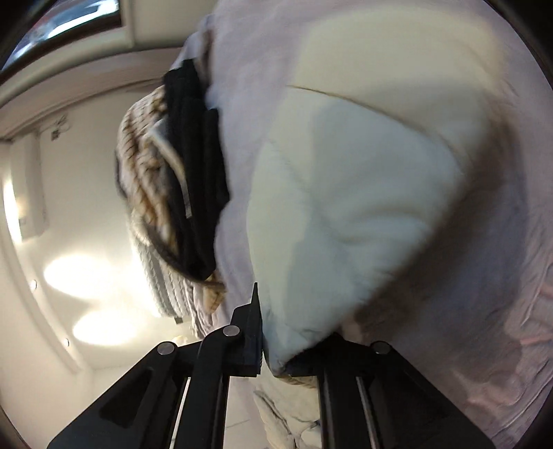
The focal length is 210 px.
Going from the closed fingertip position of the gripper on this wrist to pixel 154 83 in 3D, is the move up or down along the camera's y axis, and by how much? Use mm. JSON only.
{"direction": "up", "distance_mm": 1144}

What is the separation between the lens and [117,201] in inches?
53.48

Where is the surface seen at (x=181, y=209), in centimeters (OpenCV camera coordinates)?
(-15.6, -4.0, 33.4)

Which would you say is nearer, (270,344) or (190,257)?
(270,344)

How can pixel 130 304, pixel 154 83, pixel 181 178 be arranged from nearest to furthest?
pixel 181 178
pixel 154 83
pixel 130 304

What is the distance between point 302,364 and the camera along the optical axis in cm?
6.8

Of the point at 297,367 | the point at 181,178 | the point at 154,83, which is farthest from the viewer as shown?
the point at 154,83

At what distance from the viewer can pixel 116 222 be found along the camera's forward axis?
1.41 metres

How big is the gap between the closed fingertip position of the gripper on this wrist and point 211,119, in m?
0.24

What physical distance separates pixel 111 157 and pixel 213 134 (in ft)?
5.24

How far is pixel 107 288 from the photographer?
58.69 inches

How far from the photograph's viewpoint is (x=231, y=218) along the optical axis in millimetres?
278

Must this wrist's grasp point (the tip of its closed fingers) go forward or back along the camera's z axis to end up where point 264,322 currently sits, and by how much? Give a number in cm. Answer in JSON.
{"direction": "back", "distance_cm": 4.1}

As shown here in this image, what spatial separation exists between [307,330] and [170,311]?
82.21 inches

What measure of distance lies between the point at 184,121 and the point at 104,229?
169.6 centimetres

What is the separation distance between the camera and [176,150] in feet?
0.95

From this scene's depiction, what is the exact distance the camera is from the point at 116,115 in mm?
1122

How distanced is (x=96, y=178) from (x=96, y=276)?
0.88 m

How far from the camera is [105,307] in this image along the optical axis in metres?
1.52

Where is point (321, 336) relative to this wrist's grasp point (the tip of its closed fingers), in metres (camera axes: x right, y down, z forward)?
(0.016, 0.002, -0.058)

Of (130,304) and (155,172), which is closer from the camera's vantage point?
(155,172)

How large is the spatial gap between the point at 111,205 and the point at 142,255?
50.0 centimetres

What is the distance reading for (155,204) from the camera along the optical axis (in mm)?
378

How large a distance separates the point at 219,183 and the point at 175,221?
0.470ft

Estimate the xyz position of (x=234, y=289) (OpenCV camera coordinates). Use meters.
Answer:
(-0.062, 0.088, 0.317)

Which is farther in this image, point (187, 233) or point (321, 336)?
point (187, 233)

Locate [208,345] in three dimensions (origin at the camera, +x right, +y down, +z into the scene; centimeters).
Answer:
(-2.4, 4.2, 6.8)
